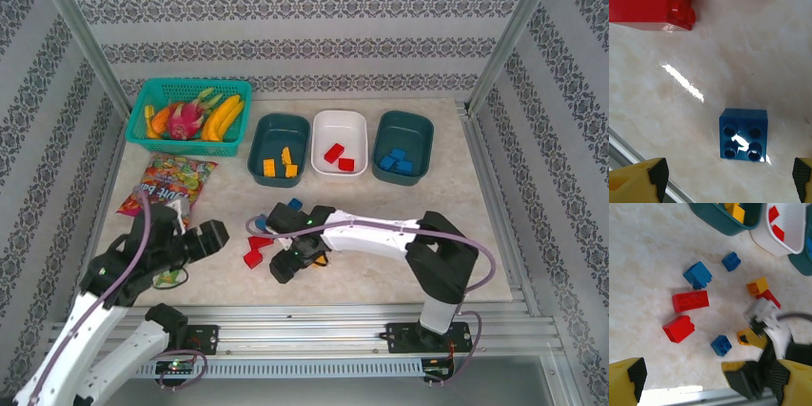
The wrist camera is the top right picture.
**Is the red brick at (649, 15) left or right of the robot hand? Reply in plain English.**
Measured against the claw, the red brick at (649, 15) lies left.

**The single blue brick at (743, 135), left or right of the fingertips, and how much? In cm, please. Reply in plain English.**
The arm's lateral step to align the jaws with the single blue brick at (743, 135) is 0.8 centimeters right.

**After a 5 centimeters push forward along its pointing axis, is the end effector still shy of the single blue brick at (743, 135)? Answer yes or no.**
No

